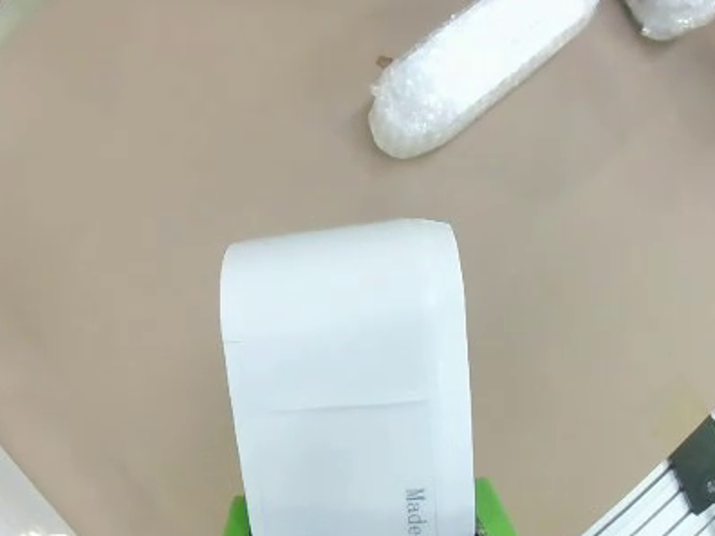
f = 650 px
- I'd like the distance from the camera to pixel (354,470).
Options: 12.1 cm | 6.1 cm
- 12.1 cm
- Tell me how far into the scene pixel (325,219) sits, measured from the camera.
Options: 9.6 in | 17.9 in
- 17.9 in
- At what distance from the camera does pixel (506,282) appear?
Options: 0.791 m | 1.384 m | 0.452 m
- 0.452 m
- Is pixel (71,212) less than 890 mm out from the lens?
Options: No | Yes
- Yes
